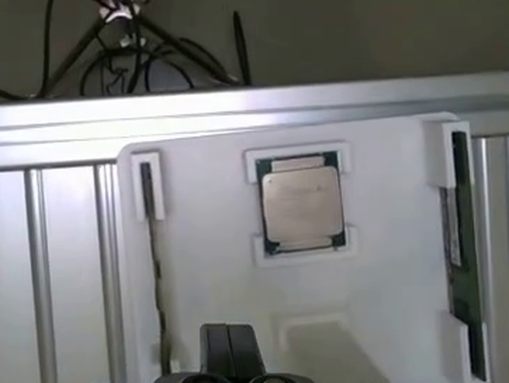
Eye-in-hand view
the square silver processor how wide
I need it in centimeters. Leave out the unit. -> 4.2
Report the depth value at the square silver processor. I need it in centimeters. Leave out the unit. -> 29.5
